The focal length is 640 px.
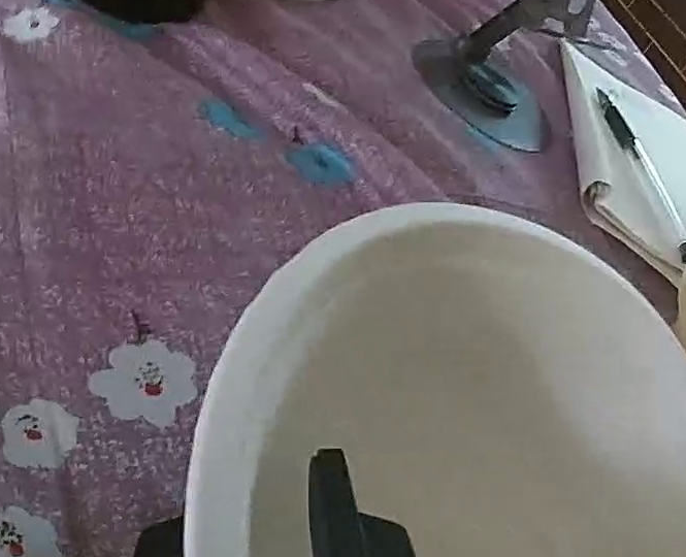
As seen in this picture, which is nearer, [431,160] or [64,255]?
[64,255]

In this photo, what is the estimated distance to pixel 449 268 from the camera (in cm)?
14.3

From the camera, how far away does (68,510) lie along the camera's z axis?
4.55 inches

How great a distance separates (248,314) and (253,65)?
155 mm

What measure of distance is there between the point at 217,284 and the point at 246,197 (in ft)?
0.11

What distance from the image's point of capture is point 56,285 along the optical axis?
0.14 m

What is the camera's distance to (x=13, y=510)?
0.360 feet

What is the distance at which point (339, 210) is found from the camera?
20.4 cm

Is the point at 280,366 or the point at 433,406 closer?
the point at 280,366

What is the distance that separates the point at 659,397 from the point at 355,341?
0.09 metres

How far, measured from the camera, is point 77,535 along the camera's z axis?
113mm

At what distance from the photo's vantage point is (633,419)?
0.515ft

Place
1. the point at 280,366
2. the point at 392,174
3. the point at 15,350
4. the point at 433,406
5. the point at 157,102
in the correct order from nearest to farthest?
the point at 280,366
the point at 15,350
the point at 433,406
the point at 157,102
the point at 392,174

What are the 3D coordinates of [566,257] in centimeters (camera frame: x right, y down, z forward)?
(5.6, -0.6, 15.1)

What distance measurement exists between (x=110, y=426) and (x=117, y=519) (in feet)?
0.07

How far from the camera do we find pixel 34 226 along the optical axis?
0.495 ft

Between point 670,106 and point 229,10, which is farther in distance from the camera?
point 670,106

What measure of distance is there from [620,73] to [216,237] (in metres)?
0.37

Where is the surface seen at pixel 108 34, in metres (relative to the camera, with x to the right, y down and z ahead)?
(-0.083, -0.090, 0.208)

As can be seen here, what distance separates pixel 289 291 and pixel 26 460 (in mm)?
68

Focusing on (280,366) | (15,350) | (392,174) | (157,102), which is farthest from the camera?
(392,174)

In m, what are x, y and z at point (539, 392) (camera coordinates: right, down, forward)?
(0.052, 0.029, 0.160)

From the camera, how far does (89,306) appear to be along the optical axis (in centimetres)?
14.6
